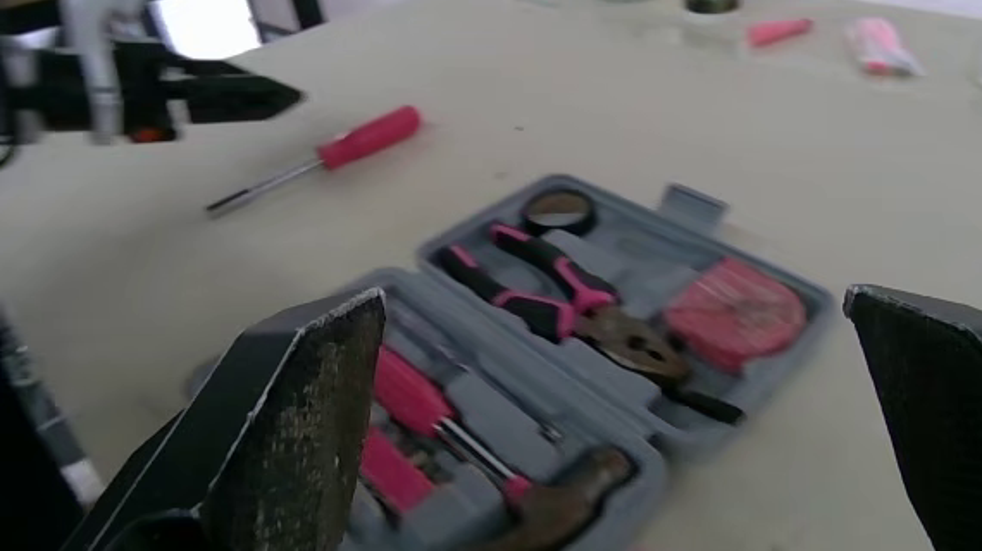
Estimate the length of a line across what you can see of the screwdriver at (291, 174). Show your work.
Real span ≈ 17.4 cm
Opposite edges: (209, 213), (418, 115)
Span in pixels = sqrt((418 - 209)^2 + (213 - 115)^2) = 231 px
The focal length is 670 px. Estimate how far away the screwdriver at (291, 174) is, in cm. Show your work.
Distance = focal length * real span / span in pixels = 670 * 17.4 / 231 = 50.5 cm
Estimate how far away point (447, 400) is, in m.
0.30
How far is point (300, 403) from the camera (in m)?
0.07
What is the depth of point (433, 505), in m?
0.25
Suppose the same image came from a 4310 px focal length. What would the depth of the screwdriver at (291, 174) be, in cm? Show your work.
Distance = focal length * real span / span in pixels = 4310 * 17.4 / 231 = 324.6 cm
